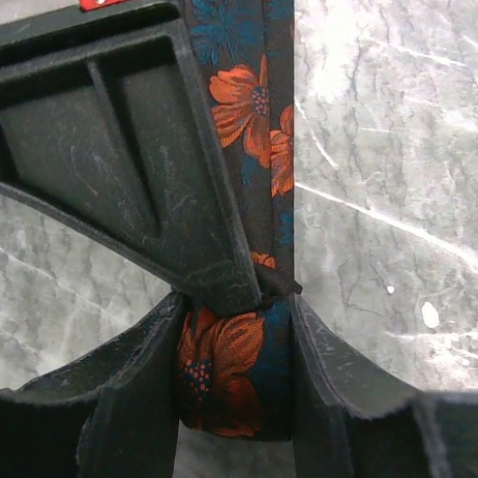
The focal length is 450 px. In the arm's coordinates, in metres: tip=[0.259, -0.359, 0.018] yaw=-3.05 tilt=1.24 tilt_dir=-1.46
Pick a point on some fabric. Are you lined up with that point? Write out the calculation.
Fabric: at (233, 393)
Where the gripper would land if it went straight down: (240, 303)
Error right in the picture ≈ 0.002 m
Error up in the picture ≈ -0.029 m
Picture right, in the arm's axes = (cos(yaw), sin(yaw)) = (cos(-3.05), sin(-3.05)) = (-0.996, -0.091)
Picture up, in the arm's axes = (-sin(yaw), cos(yaw)) = (0.091, -0.996)
Move = error right × picture right + error up × picture up = 0.002 × (-0.996, -0.091) + (-0.029) × (0.091, -0.996) = (-0.005, 0.029) m
Target = tip + move = (0.259, -0.359) + (-0.005, 0.029) = (0.254, -0.330) m
Distance to move = √((-0.005)² + 0.029²) = 0.029 m
Lined up (within 0.02 m)? 0.029 ≥ 0.02, so no
